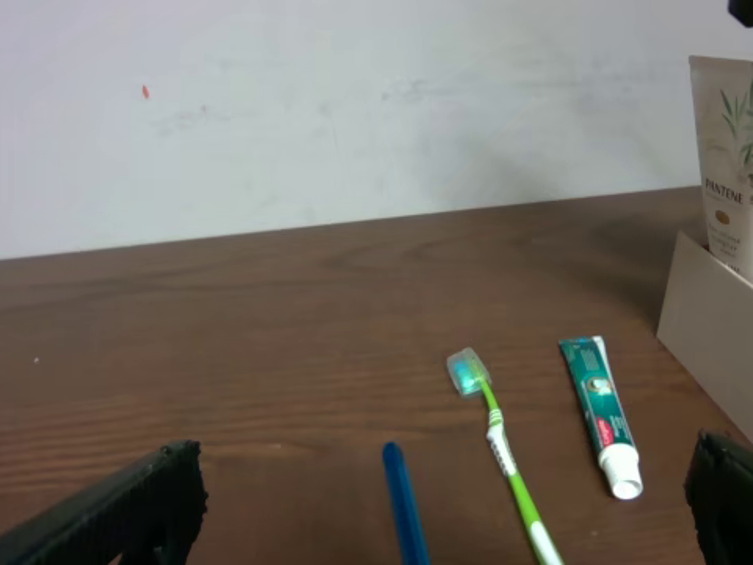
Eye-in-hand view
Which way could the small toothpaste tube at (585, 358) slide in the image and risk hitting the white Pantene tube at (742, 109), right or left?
right

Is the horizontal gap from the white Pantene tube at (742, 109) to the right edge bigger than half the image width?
no

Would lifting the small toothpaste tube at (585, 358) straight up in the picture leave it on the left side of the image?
no

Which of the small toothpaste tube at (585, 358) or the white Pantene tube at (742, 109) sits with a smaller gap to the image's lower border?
the small toothpaste tube

